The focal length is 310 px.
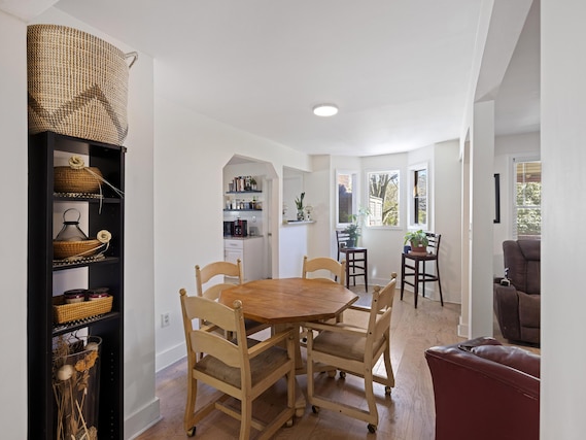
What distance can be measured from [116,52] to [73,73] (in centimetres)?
26

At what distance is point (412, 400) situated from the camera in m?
2.14

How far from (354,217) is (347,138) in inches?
68.4

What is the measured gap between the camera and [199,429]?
6.24 ft

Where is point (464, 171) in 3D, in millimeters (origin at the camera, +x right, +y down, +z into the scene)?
(1812, -510, 3229)

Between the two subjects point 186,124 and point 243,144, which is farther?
point 243,144

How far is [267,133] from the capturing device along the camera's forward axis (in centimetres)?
399

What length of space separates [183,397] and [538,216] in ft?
15.4

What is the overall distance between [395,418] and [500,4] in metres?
2.23

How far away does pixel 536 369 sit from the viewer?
117cm

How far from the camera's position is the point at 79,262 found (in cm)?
141

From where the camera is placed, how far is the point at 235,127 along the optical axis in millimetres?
3638

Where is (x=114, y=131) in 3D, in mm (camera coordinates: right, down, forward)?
(-848, -423, 1496)

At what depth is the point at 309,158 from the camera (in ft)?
18.5

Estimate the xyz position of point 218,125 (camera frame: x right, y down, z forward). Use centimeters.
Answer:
(-81, -104, 342)

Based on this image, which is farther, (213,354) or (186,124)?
(186,124)

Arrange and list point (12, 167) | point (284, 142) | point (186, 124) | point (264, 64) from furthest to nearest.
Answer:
1. point (284, 142)
2. point (186, 124)
3. point (264, 64)
4. point (12, 167)

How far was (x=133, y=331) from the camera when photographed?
193 centimetres

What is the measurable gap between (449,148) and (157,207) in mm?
3923

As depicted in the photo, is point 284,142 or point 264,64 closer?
point 264,64

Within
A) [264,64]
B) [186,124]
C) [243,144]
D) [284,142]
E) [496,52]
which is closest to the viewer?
[496,52]

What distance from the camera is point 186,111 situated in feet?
9.84

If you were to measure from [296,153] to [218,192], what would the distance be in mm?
2159
